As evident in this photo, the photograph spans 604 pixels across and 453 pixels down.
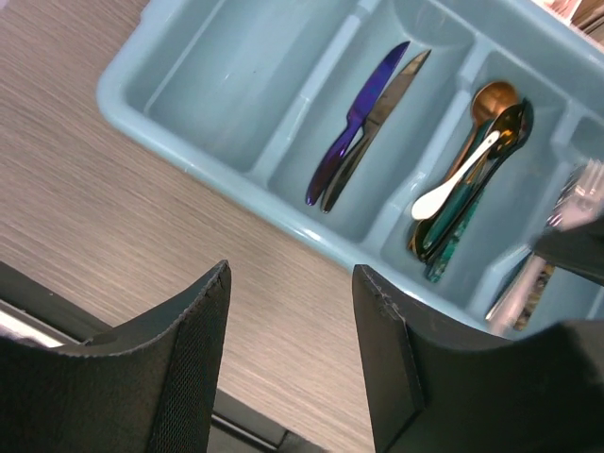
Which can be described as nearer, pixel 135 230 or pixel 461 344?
pixel 461 344

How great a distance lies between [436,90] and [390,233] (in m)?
0.177

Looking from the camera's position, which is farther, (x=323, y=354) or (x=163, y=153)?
(x=323, y=354)

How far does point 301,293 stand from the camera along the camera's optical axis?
1.238 feet

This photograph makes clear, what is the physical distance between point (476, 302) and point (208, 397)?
0.304m

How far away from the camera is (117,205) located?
356 millimetres

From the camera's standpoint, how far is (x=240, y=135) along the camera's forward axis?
366 millimetres

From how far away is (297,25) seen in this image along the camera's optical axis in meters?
0.385

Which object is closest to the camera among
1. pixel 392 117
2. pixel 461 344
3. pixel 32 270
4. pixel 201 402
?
pixel 461 344

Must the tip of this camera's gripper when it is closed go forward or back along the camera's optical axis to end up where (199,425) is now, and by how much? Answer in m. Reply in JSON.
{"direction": "back", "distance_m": 0.047}

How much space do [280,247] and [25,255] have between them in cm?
23.9

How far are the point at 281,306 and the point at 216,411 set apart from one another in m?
0.122

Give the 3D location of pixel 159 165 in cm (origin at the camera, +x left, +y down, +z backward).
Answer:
(14.1, -6.2, -36.5)

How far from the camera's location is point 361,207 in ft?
1.272

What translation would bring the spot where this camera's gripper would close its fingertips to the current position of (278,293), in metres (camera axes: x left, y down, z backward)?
(0.021, 0.048, -0.225)

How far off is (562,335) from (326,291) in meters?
0.346

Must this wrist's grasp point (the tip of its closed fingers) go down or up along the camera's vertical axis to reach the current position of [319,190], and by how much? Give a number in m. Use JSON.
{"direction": "up", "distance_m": 0.057}

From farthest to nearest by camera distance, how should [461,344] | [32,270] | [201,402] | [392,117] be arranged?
[392,117] > [32,270] > [201,402] > [461,344]

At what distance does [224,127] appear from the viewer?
1.191 feet

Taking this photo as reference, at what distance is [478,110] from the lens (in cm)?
40.2

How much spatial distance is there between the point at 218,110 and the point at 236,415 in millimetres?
302

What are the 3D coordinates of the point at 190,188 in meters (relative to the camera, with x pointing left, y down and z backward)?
(0.112, -0.040, -0.368)

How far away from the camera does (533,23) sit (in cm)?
33.3

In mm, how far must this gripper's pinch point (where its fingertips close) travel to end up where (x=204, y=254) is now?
236

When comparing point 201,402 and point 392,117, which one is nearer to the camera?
point 201,402

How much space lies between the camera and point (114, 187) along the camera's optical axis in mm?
357

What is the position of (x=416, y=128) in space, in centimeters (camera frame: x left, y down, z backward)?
(-12.3, -10.7, -39.8)
